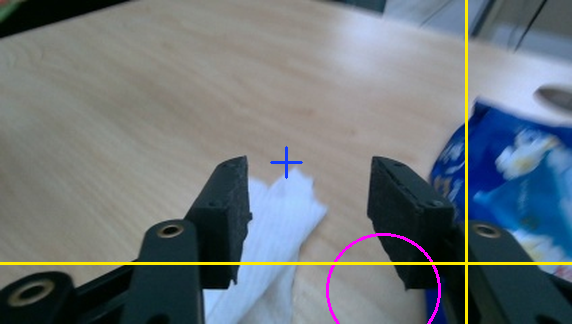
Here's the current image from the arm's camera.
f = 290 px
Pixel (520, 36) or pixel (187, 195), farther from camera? pixel (520, 36)
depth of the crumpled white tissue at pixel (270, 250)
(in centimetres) 16.3
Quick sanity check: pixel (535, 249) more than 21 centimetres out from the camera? nope
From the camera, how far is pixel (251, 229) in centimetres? 17.3
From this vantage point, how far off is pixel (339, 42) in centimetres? 35.1
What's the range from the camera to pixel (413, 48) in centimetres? 34.3
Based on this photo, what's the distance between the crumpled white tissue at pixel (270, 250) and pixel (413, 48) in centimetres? 30.2
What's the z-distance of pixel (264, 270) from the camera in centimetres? 15.5
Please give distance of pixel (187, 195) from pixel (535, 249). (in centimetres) 18.5
